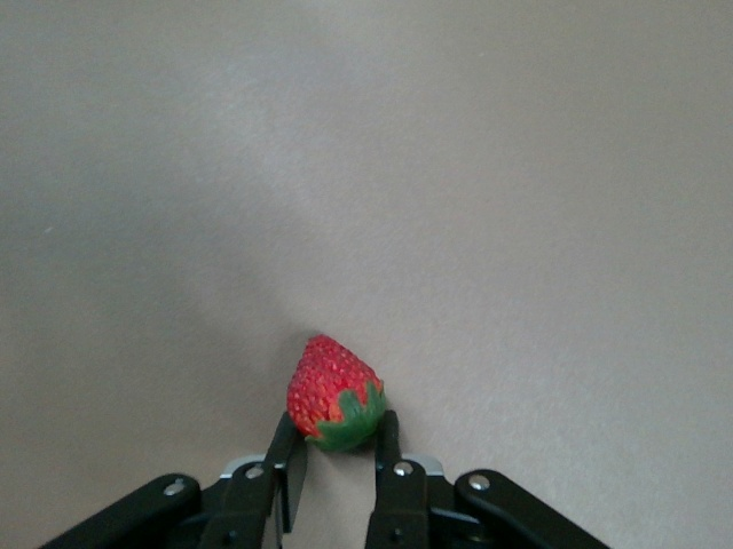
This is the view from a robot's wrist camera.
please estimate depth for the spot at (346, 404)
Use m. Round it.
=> 0.13 m.
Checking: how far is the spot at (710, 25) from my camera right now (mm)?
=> 192 mm.
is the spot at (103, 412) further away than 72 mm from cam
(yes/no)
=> Yes.
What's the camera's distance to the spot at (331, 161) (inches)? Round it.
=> 7 in.
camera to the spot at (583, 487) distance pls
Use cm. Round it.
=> 16 cm.
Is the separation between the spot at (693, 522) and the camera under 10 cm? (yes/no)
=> No.
